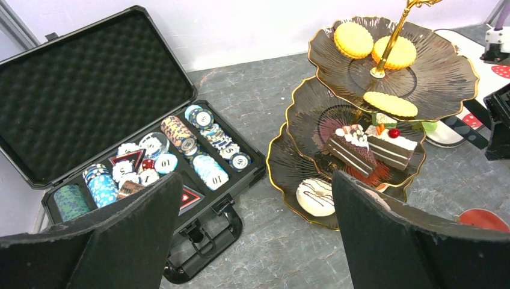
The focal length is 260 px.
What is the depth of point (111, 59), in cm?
49.3
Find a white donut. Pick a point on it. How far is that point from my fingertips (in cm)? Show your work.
Where the fingertips would meet: pixel (255, 177), depth ~ 14.9 cm
White donut: pixel (314, 195), depth ~ 41.2 cm
Ahead = object depth - fingertip depth = 41.2 - 14.9 = 26.3 cm
Right of the fingertips ~ 9.0 cm
Down from the fingertips ~ 6.1 cm
Total distance = sqrt(ahead**2 + right**2 + down**2) = sqrt(26.3**2 + 9.0**2 + 6.1**2) = 28.5 cm
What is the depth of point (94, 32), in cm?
47.7
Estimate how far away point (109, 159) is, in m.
0.461
